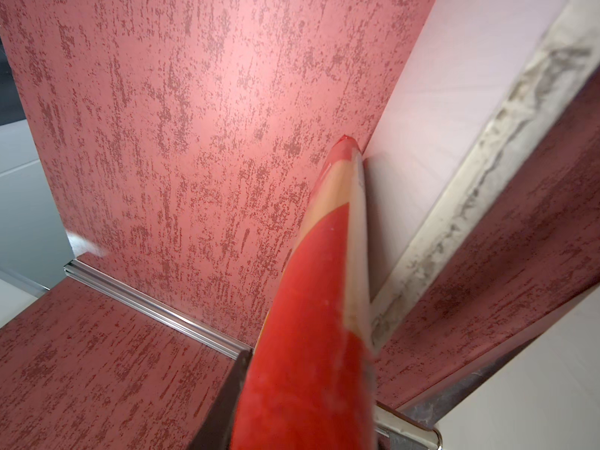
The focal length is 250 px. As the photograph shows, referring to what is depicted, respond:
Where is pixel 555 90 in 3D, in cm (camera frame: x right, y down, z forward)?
(6.8, -3.4, 7.3)

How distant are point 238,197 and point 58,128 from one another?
360 millimetres

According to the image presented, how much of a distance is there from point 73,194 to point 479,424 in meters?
0.812

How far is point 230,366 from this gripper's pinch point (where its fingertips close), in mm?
669

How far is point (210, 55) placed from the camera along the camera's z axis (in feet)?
1.023

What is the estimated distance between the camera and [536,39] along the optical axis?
73 millimetres

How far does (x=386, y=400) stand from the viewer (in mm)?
666

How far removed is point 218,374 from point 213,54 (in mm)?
661

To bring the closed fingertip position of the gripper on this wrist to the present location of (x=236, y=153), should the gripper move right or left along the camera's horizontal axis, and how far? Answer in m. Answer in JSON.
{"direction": "left", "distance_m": 0.090}

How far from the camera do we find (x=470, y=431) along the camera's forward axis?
0.369m

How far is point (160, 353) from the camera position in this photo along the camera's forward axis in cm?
62.4

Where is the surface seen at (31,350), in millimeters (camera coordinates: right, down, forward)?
(-611, 267, 533)

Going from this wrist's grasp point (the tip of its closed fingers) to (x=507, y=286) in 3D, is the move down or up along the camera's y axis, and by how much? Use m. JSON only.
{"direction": "down", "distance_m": 0.038}

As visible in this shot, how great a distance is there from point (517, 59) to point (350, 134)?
0.262m

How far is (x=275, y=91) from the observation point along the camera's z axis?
32.1cm

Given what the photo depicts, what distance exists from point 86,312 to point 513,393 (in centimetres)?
86.9

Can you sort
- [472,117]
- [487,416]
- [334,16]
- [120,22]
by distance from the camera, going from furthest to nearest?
[487,416] → [120,22] → [334,16] → [472,117]

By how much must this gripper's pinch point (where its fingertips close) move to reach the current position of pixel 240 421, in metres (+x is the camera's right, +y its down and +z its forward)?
(-0.004, -0.010, -0.042)

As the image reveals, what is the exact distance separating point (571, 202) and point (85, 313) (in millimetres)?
961

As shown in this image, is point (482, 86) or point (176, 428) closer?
point (482, 86)

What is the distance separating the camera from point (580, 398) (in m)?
0.278

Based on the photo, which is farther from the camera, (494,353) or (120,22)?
(494,353)

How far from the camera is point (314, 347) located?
6.2 centimetres

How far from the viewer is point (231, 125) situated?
0.356 meters

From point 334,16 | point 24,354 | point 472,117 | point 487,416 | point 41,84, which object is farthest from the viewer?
point 24,354

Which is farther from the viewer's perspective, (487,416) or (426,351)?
(426,351)

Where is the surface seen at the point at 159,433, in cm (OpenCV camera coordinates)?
(-30.1, 41.5, 52.4)
